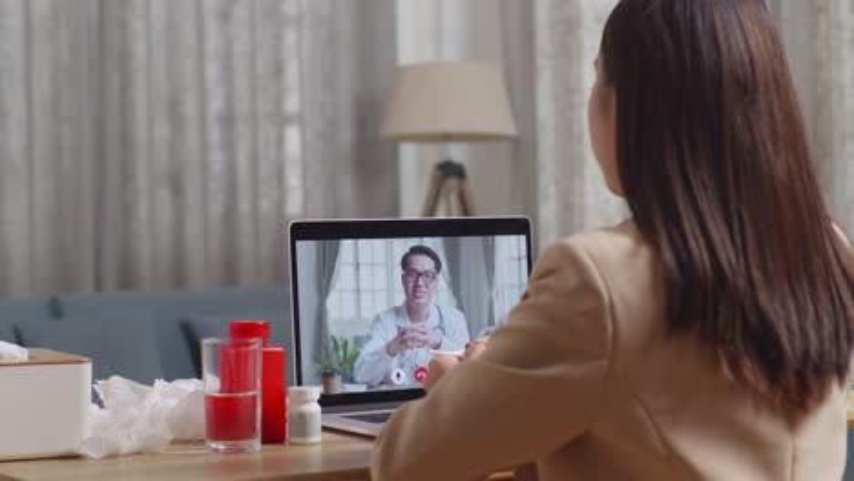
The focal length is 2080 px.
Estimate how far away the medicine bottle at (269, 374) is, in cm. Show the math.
Edge pixels: (244, 320), (283, 442)
True span ≈ 16.3 cm
Span in the image = sqrt((283 - 244)^2 + (442 - 320)^2) = 128 px
Depth = focal length * true span / span in the image = 2080 * 16.3 / 128 = 264.9 cm
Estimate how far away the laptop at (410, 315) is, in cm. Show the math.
Edge pixels: (289, 268), (532, 268)
True span ≈ 32.6 cm
Span in the image = 532 - 289 = 243 px
Depth = focal length * true span / span in the image = 2080 * 32.6 / 243 = 279.0 cm
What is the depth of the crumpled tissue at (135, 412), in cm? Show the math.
Edge pixels: (89, 418), (204, 413)
True span ≈ 14.5 cm
Span in the image = sqrt((204 - 89)^2 + (418 - 413)^2) = 115 px
Depth = focal length * true span / span in the image = 2080 * 14.5 / 115 = 262.3 cm
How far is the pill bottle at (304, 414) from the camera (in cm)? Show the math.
Edge pixels: (304, 386), (304, 443)
True span ≈ 7.2 cm
Span in the image = 443 - 386 = 57 px
Depth = focal length * true span / span in the image = 2080 * 7.2 / 57 = 262.7 cm
